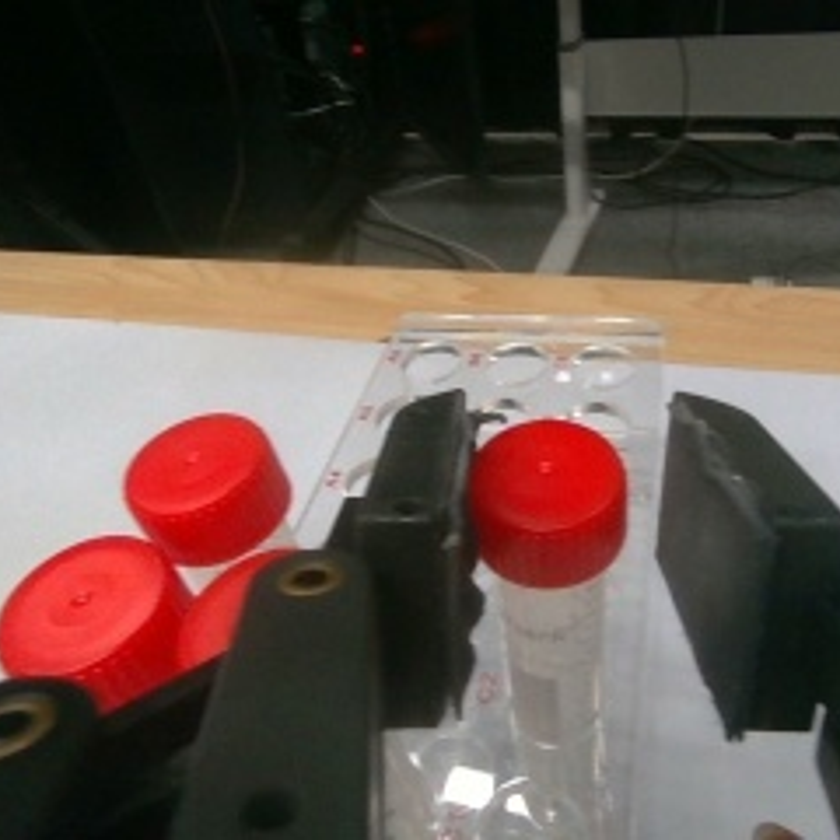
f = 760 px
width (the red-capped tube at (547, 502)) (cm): 1.7
